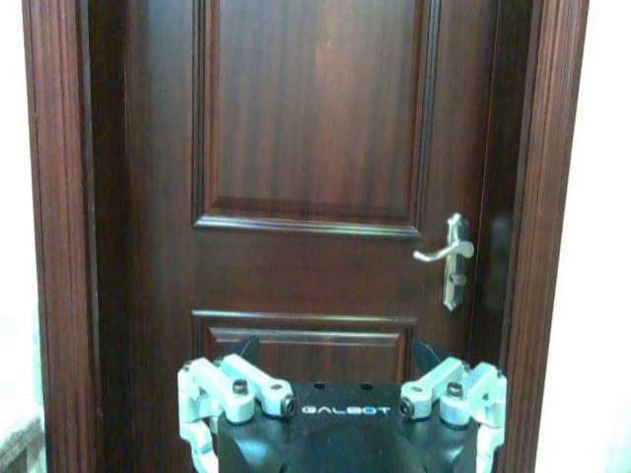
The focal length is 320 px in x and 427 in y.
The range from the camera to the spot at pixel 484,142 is 58.6 centimetres.
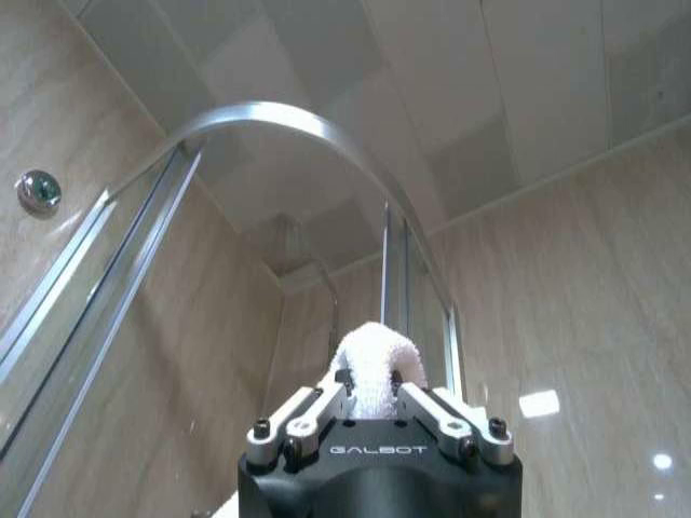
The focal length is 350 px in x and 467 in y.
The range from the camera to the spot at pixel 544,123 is 108.5 centimetres.
